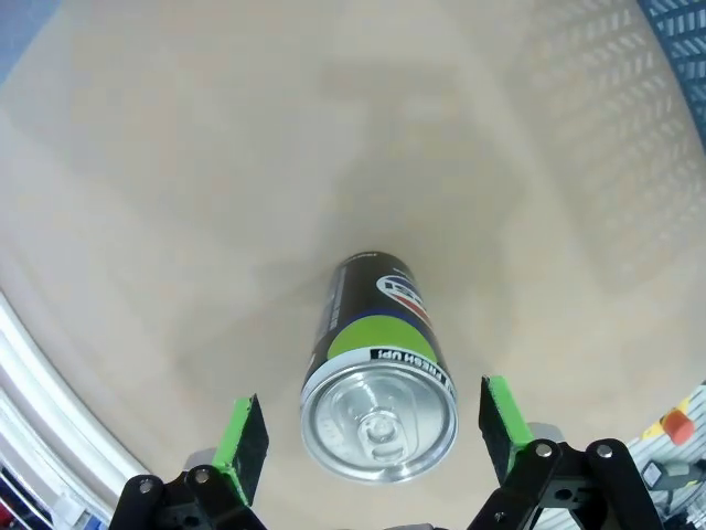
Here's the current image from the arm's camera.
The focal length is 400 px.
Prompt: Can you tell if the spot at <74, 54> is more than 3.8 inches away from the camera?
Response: Yes.

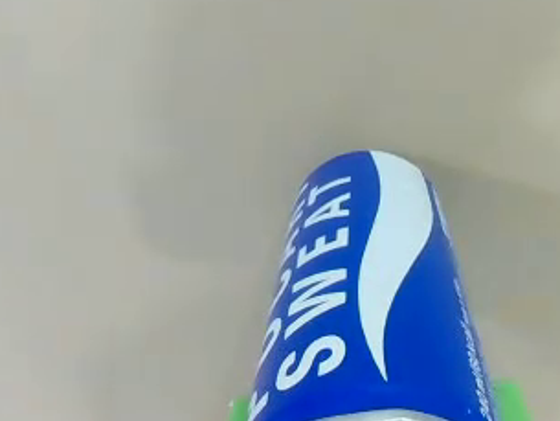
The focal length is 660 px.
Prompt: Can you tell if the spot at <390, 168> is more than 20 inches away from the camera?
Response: No.

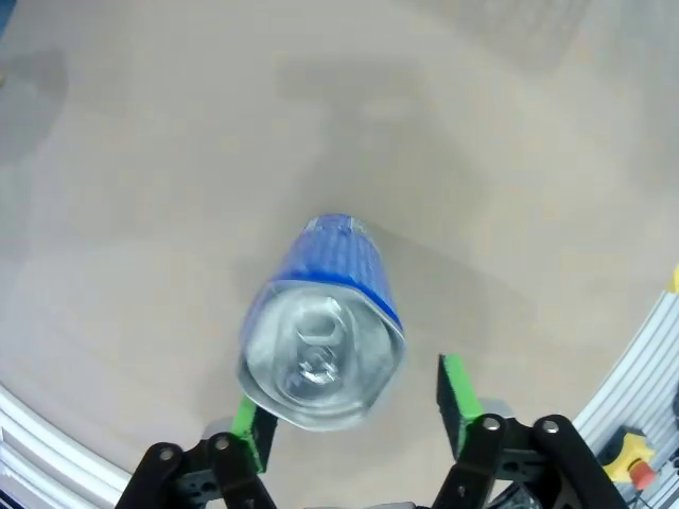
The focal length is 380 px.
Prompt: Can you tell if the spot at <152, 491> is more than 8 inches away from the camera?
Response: No.

